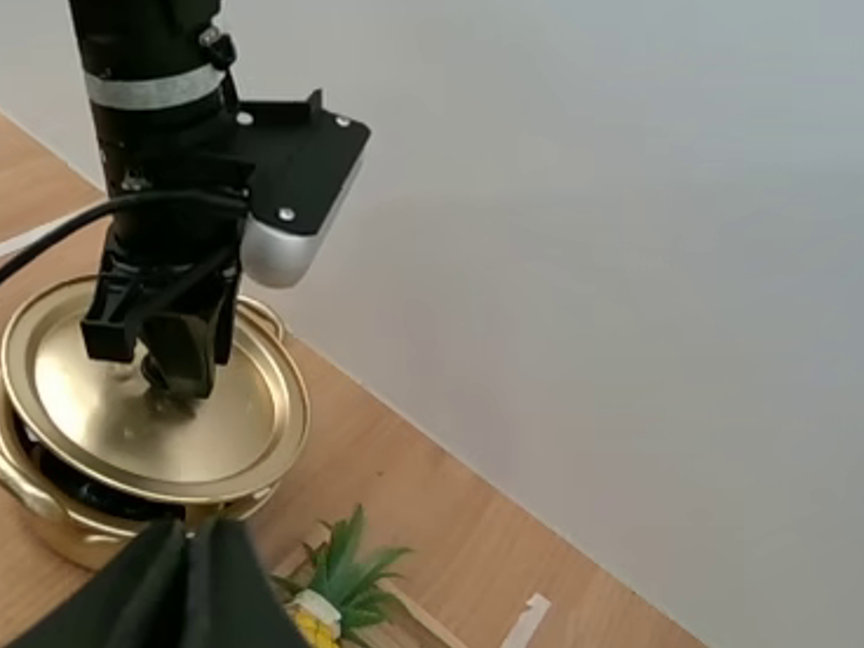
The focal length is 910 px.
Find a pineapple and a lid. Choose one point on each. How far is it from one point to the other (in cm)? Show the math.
Pineapple: pixel (336, 599), depth ~ 47.1 cm
Lid: pixel (149, 442), depth ~ 46.2 cm
Offset across the image ~ 12.7 cm
Depth offset = 47.1 - 46.2 = 0.9 cm
Total distance = sqrt(offset across the image**2 + depth offset**2) = sqrt(12.7**2 + 0.9**2) = 12.7 cm
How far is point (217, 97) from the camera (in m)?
0.39
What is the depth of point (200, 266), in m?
0.41
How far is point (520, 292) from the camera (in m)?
0.57
